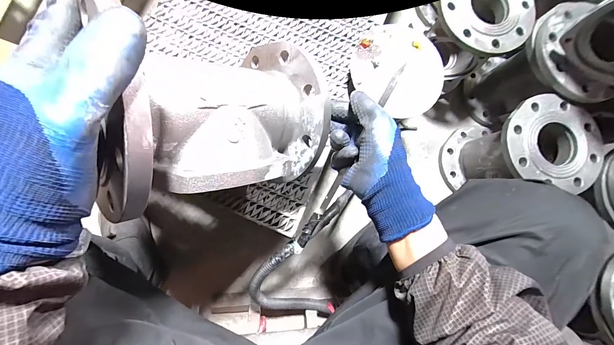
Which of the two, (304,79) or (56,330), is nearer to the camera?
(56,330)

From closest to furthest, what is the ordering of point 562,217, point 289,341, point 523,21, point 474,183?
1. point 562,217
2. point 474,183
3. point 289,341
4. point 523,21

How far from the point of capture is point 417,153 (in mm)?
720

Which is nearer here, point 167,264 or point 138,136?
point 138,136

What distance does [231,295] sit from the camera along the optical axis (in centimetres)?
60.8

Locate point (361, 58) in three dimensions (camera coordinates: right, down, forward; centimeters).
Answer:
(9.2, -19.4, 45.8)

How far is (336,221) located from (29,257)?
58.1 cm

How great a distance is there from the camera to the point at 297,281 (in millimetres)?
643

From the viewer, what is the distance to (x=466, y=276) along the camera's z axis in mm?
232

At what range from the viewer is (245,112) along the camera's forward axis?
0.28m

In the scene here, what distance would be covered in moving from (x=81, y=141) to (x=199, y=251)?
0.53 m

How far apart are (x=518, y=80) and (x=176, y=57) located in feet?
2.40

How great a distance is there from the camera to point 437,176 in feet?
2.36

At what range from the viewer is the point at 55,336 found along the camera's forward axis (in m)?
0.17

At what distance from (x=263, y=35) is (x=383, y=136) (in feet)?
1.12

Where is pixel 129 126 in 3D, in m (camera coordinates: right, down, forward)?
(-0.115, -0.030, 0.175)

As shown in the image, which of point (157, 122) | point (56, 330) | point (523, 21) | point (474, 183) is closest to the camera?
point (56, 330)

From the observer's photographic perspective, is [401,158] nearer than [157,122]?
No

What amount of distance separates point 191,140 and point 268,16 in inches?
14.06

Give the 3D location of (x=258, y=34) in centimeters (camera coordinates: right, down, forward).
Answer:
(-8.9, -25.3, 49.3)

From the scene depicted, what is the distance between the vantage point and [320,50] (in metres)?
0.50

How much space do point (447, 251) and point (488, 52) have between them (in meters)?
0.46

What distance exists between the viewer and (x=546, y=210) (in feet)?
0.88
